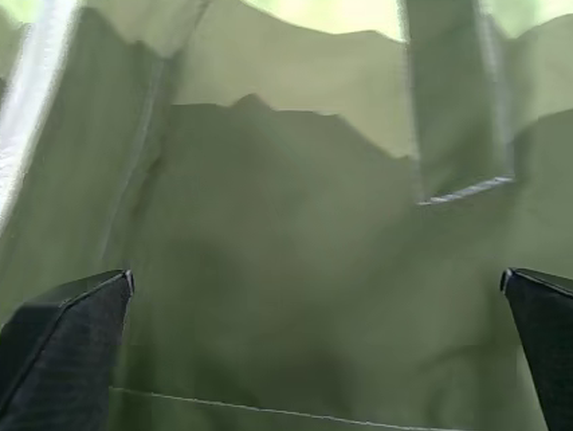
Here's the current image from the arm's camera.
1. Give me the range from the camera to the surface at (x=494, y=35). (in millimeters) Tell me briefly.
About 141 mm from the camera.
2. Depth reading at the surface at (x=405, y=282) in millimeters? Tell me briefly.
It's 113 mm away.
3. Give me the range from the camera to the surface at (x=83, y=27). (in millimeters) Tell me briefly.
The camera is 175 mm from the surface at (x=83, y=27).
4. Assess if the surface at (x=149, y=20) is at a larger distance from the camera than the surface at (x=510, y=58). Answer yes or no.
Yes.
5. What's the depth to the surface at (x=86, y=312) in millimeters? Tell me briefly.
The surface at (x=86, y=312) sits about 79 mm away.
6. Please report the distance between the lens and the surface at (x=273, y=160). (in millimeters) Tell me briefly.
135 mm.
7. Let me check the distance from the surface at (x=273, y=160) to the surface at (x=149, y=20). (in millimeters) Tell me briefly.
Looks like 73 mm.
